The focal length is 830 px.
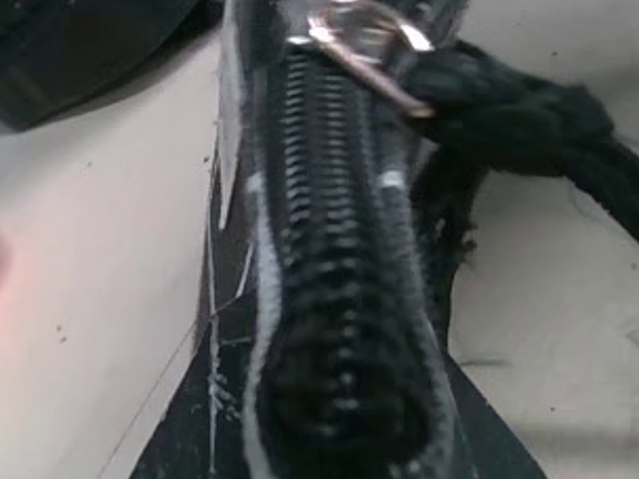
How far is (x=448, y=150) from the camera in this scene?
75 mm

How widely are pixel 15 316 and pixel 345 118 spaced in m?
0.28

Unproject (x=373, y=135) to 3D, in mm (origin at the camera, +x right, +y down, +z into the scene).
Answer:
(4, -8, 66)

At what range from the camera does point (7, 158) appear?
1.547 feet

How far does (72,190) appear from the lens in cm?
37.9

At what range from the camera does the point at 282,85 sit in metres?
0.07

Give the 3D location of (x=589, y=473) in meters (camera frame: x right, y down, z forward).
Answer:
(0.045, 0.039, 0.142)

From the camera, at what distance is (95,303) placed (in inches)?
11.28

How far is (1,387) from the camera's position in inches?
11.10

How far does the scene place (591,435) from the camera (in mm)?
147

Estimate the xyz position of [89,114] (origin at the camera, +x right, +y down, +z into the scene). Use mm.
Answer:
(-126, -68, 442)

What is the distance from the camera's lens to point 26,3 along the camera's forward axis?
384 millimetres

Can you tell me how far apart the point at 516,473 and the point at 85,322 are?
0.765ft

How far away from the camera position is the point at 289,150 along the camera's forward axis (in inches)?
2.55

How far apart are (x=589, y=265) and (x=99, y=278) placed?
0.19 meters
